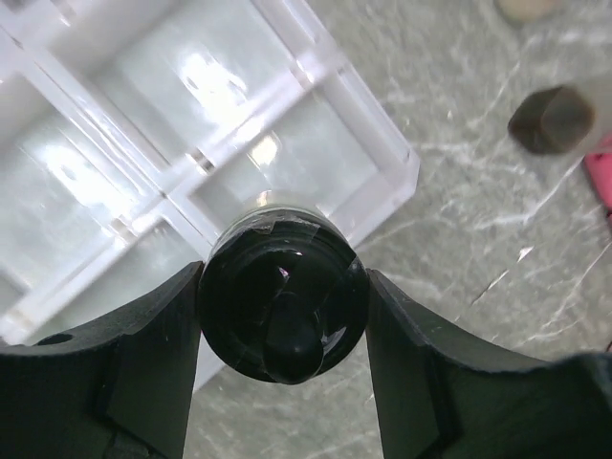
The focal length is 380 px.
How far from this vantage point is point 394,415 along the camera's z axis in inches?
3.98

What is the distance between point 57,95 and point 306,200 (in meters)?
0.205

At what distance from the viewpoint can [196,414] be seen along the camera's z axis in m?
0.365

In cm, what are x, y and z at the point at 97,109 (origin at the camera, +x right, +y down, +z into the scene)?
(-13.2, -7.8, 23.6)

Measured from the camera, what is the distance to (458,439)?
0.066 metres

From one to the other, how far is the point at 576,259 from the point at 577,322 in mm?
80

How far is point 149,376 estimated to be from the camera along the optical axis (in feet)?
0.288

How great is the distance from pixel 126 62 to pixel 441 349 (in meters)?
0.329

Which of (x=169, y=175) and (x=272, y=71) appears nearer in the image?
(x=169, y=175)

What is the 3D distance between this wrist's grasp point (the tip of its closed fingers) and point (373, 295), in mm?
35

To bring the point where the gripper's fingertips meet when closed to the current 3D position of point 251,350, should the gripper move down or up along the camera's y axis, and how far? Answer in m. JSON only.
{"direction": "down", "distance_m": 0.024}

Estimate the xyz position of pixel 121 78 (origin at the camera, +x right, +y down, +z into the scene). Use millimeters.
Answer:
(-150, -125, 304)

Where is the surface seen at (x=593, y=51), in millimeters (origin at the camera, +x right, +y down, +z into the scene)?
(306, -192, 393)

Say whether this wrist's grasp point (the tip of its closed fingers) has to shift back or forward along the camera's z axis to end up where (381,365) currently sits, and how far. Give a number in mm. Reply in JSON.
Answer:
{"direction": "back", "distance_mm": 32}

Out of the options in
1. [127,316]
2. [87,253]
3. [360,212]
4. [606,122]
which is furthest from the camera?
[606,122]

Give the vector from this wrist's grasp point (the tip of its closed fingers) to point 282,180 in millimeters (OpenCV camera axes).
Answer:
(-14, -65, 194)

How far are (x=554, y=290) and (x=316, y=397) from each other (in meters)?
0.300

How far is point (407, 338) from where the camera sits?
0.290 feet

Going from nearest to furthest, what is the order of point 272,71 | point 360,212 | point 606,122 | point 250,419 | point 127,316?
1. point 127,316
2. point 360,212
3. point 272,71
4. point 250,419
5. point 606,122

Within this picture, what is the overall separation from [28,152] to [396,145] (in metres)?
0.297

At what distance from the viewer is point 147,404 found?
0.087 meters

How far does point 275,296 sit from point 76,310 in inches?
11.04

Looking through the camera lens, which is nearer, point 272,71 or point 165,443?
point 165,443

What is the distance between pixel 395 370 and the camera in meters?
0.100

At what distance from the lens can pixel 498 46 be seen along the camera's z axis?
37.0 cm

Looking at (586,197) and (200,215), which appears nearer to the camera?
(200,215)

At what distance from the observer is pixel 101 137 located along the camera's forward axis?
0.239 metres
